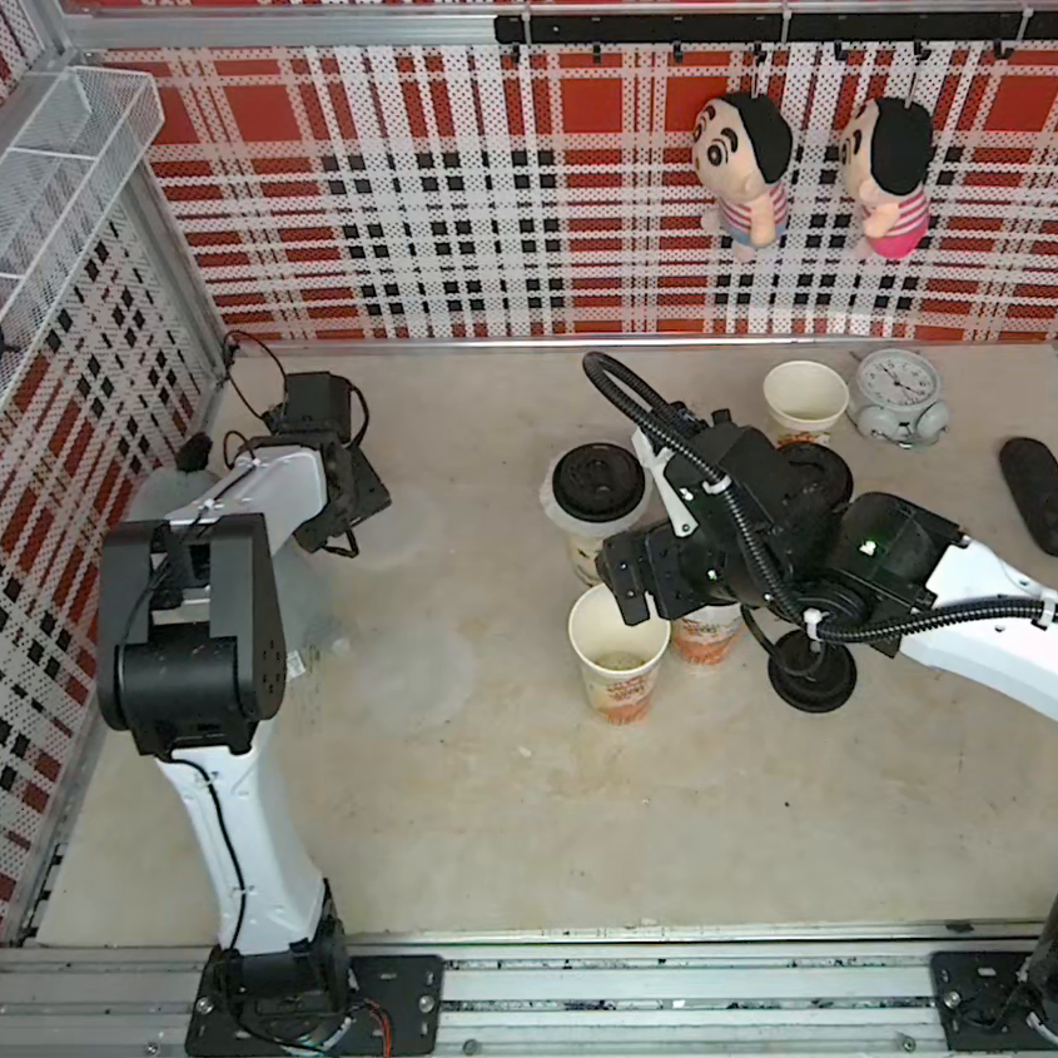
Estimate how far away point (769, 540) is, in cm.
54.0
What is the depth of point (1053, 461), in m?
1.081
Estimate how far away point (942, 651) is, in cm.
49.4
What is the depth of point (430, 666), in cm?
95.6
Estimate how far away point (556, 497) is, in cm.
87.7
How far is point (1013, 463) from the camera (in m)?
1.077
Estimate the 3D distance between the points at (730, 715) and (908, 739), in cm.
17.5
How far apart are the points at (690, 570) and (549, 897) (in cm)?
36.6
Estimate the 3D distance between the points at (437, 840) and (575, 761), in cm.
14.4
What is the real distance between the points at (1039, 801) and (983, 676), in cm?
46.3
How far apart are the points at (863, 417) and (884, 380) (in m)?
0.064
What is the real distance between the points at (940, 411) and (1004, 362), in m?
0.198
